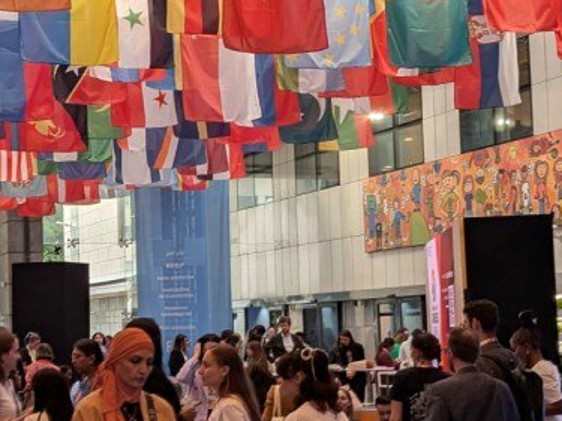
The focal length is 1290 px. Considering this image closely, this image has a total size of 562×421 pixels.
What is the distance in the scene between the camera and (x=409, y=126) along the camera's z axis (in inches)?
1100

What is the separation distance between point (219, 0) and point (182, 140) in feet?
20.4

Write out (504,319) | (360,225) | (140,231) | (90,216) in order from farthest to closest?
(90,216)
(360,225)
(140,231)
(504,319)

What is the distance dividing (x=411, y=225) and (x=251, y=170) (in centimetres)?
896

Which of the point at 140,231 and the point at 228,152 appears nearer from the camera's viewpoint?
the point at 228,152

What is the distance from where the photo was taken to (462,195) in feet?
83.7

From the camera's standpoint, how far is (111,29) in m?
11.2

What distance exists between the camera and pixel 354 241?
30.0 meters

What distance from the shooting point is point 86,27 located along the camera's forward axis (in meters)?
11.1

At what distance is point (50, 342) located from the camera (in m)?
20.4

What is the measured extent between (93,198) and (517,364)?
1647 cm

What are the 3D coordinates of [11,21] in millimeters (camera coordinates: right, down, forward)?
(-2732, -1914, 13027)

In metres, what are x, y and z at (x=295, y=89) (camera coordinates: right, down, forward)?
(0.15, -1.25, 13.37)

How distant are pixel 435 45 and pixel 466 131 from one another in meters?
14.1

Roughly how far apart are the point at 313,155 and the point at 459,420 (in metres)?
25.8

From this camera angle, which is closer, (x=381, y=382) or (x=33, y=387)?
(x=33, y=387)

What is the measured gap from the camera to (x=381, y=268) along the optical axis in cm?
2865

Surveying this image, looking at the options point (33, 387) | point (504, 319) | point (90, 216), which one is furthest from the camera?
point (90, 216)

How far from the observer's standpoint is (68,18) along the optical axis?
11126mm

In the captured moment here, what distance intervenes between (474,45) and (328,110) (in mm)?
2530

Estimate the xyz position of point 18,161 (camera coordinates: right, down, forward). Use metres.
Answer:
(-3.76, -0.71, 18.42)

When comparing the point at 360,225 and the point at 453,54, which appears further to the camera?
the point at 360,225

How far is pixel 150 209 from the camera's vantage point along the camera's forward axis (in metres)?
22.5
